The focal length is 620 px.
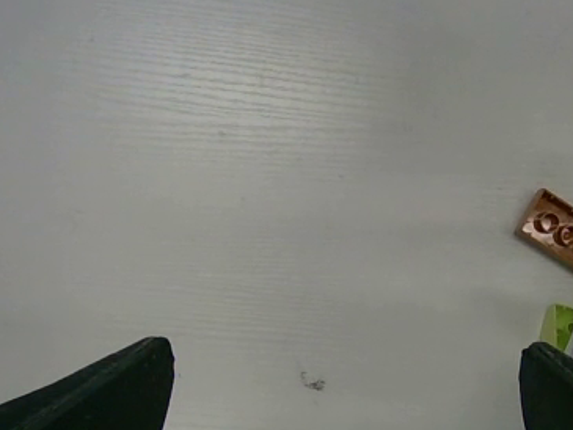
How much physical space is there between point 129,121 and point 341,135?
4.92 inches

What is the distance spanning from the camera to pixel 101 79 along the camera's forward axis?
38.3 centimetres

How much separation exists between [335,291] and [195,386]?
10.2cm

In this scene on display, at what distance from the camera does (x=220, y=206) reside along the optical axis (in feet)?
1.239

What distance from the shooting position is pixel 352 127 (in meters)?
0.380

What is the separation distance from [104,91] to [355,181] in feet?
0.511

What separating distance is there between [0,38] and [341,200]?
21.6 cm

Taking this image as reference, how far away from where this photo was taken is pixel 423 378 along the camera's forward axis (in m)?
0.369

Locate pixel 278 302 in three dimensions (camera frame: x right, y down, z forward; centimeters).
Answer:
(-0.4, 5.3, 37.3)

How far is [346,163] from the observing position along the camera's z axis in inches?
14.92

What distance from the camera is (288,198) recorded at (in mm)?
378

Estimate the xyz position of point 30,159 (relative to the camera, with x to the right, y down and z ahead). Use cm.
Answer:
(-14.6, -3.1, 38.0)

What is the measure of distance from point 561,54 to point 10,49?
0.332m

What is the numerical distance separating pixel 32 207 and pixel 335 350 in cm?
19.6

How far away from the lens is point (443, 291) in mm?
373

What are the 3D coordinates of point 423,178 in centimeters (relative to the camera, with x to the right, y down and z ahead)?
(8.5, -2.3, 37.8)

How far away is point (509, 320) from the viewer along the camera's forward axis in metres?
0.372

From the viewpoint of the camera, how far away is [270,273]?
0.375 metres
